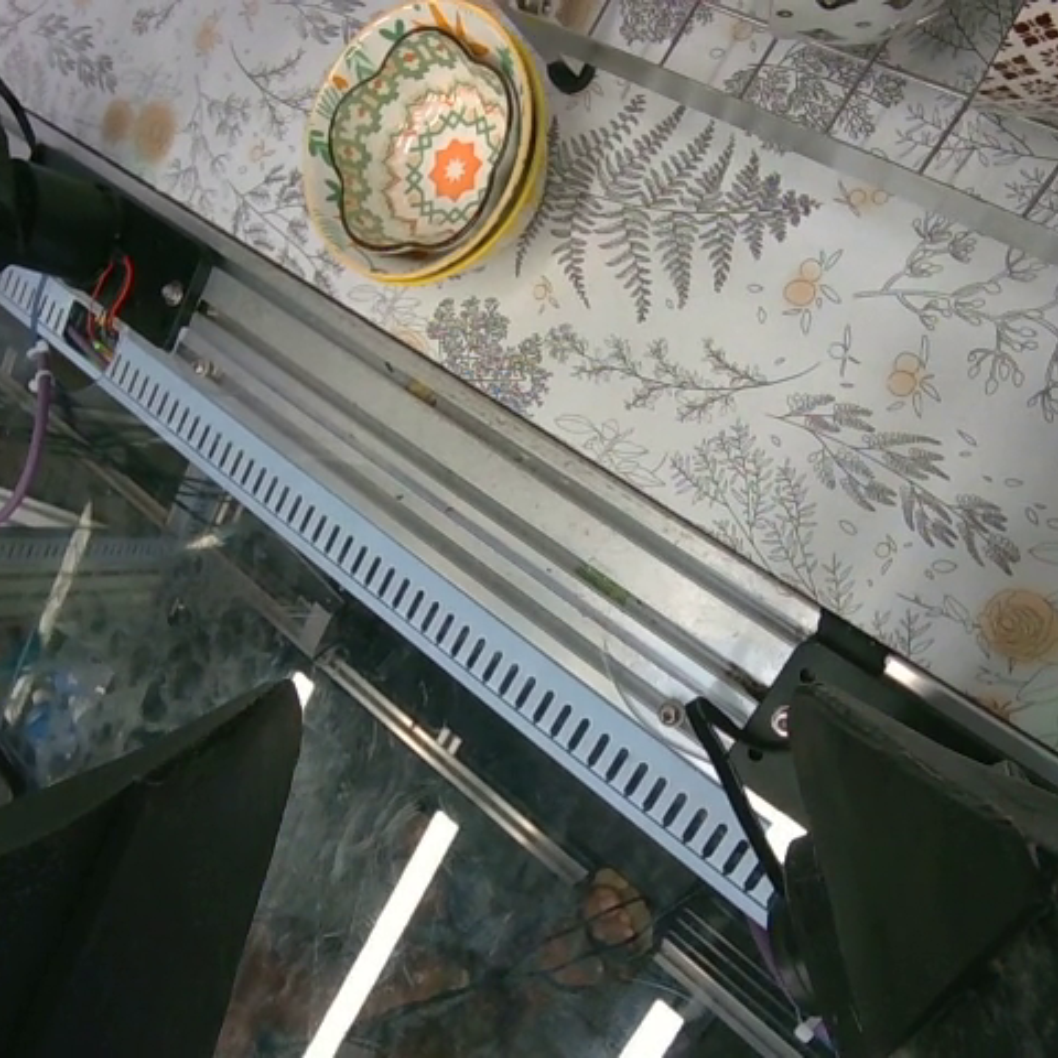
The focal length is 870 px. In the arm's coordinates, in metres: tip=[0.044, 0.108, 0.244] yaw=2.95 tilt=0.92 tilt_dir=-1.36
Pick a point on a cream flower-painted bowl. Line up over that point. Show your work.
Cream flower-painted bowl: pixel (483, 34)
Going straight down, the gripper lands at: (811, 556)
Error right in the picture ≈ -0.126 m
Error up in the picture ≈ 0.223 m
Picture right, in the arm's axes = (cos(yaw), sin(yaw)) = (cos(2.95), sin(2.95)) = (-0.982, 0.190)
Picture up, in the arm's axes = (-sin(yaw), cos(yaw)) = (-0.190, -0.982)
Move = error right × picture right + error up × picture up = -0.126 × (-0.982, 0.190) + 0.223 × (-0.190, -0.982) = (0.081, -0.243) m
Target = tip + move = (0.044, 0.108) + (0.081, -0.243) = (0.125, -0.135) m
Distance to move = √(0.081² + (-0.243)²) = 0.256 m
Lined up before moving (within 0.02 m)? 0.256 ≥ 0.02, so no
